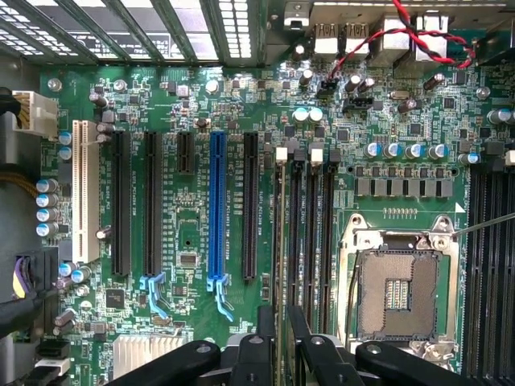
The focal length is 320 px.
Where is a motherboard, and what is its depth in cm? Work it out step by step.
Pixel: (219, 192)
Edges: (38, 227), (466, 215)
Size in the image = √((466 - 38)² + (227 - 215)²) = 428 px
Real size ≈ 27.2 cm
Distance from the camera = focal length × real size / size in the image = 320 × 27.2 / 428 = 20.3 cm
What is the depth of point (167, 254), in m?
0.206
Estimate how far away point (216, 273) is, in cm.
20.0
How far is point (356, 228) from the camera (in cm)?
20.3
